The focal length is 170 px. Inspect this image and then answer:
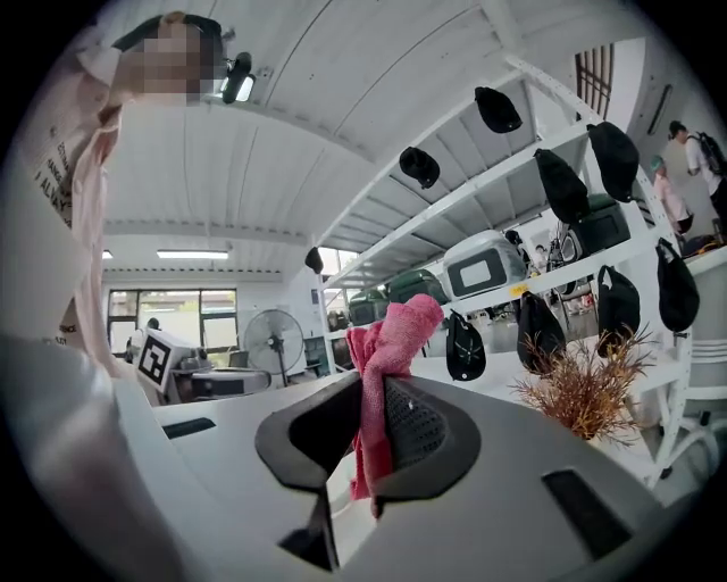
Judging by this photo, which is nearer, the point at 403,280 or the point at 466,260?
the point at 466,260

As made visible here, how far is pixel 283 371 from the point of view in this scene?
186.5cm

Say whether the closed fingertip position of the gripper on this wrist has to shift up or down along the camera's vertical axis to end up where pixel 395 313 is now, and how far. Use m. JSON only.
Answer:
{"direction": "up", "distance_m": 0.038}

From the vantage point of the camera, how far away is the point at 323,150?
1536 millimetres

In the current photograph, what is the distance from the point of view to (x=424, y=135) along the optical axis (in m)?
0.679

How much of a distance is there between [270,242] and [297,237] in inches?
19.77

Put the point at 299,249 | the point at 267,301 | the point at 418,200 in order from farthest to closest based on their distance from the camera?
the point at 267,301
the point at 299,249
the point at 418,200

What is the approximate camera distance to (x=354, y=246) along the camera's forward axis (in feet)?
5.748

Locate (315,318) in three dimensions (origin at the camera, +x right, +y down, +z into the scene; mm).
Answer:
(-1579, 843, 4653)

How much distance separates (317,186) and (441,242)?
186.3 centimetres

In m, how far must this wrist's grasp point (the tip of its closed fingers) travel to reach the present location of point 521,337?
0.551

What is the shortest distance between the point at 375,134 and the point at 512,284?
1950mm

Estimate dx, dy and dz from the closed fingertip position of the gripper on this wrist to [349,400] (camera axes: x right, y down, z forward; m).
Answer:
(-0.005, 0.009, -0.022)

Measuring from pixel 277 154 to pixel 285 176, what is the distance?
333 millimetres

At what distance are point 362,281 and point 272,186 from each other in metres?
1.725

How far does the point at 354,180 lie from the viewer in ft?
6.737

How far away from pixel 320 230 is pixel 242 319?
284.0 centimetres

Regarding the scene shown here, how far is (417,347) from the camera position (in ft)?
0.332

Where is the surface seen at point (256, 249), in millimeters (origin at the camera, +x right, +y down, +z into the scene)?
(-2341, -801, 3058)

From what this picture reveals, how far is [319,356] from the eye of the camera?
425.3 cm

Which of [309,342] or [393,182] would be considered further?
[309,342]

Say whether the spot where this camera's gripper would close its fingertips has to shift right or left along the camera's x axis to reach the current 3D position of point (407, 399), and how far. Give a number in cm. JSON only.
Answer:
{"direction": "right", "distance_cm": 2.4}

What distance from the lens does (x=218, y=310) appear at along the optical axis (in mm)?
3335

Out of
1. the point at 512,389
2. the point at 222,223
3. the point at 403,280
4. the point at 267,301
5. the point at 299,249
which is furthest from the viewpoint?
the point at 267,301

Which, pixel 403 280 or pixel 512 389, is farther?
pixel 403 280

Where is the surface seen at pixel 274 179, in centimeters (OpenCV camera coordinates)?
(-117.8, -133.5, 171.0)

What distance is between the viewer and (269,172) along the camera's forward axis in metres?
1.592
